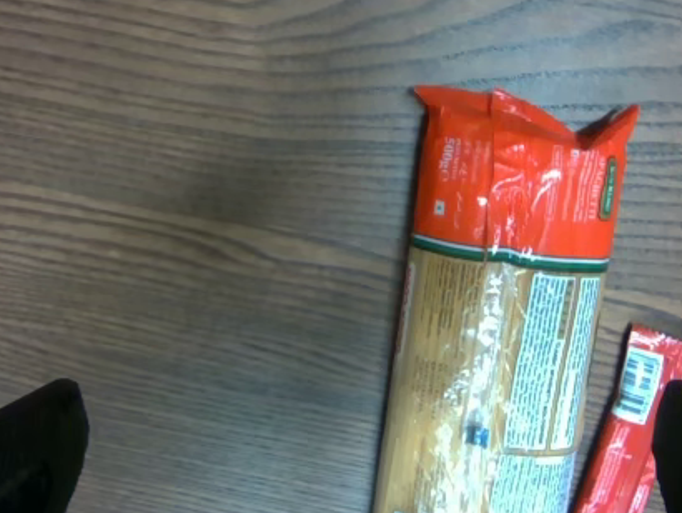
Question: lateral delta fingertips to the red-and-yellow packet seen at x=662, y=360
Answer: 5.5 in to the right.

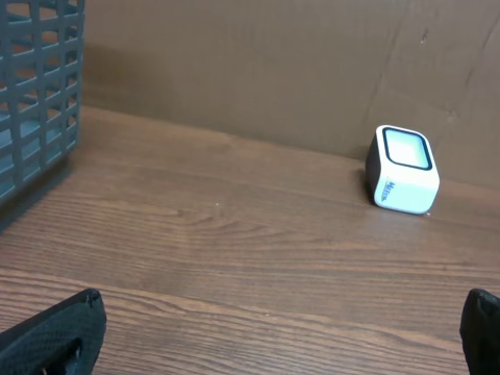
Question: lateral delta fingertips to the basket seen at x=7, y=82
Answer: 8.0 in to the left.

